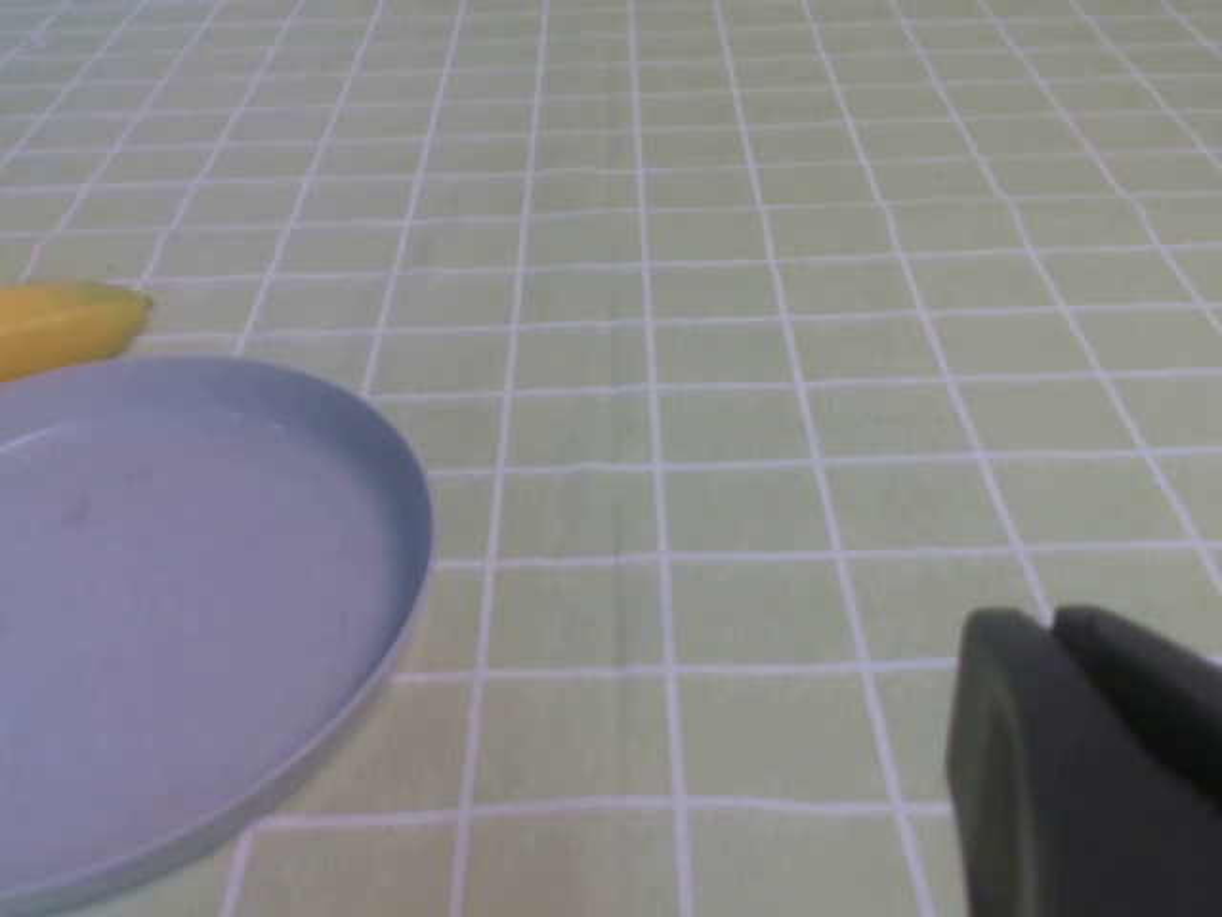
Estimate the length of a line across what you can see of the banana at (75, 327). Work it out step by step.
Real span ≈ 2.7 cm
Edge pixels: (75, 281), (75, 363)
Span in the image = 363 - 281 = 82 px
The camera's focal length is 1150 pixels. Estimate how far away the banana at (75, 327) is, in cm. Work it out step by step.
Distance from the camera = focal length × real span / span in the image = 1150 × 2.7 / 82 = 37.9 cm
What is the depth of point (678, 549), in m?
0.325
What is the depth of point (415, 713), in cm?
28.5
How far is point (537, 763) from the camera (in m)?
0.273
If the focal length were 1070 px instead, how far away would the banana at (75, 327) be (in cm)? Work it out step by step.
Distance from the camera = focal length × real span / span in the image = 1070 × 2.7 / 82 = 35.2 cm
